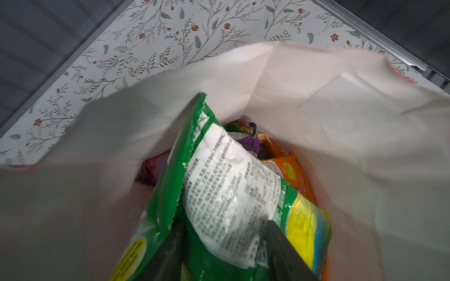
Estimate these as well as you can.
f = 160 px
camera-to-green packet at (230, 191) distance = 8.2 cm
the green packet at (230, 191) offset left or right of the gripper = right 0.3 cm
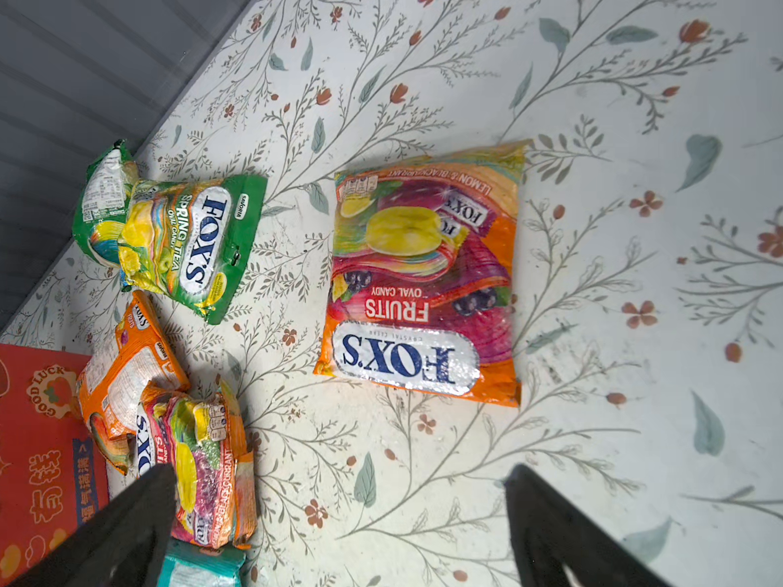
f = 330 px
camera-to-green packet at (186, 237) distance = 31.2 cm
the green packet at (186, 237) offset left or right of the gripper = left 14.8 cm
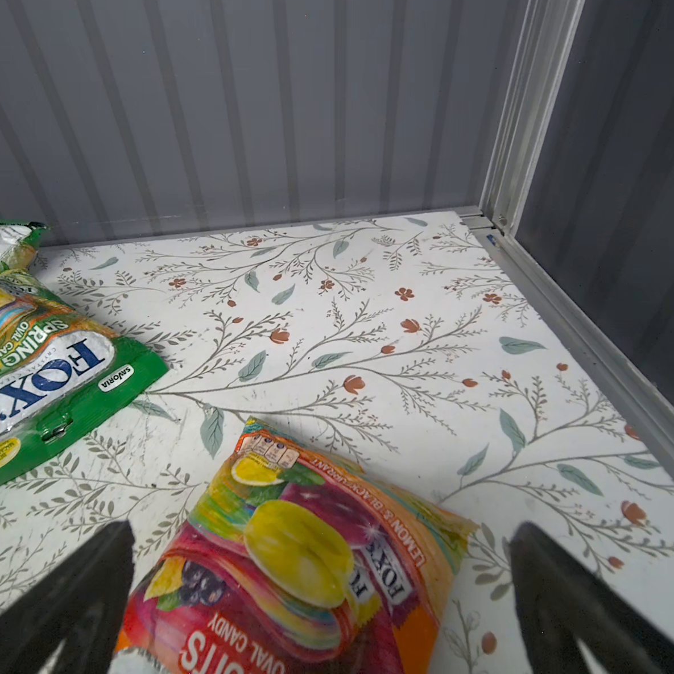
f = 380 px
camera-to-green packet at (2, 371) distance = 23.8 cm
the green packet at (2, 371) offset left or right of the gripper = left 20.2 cm
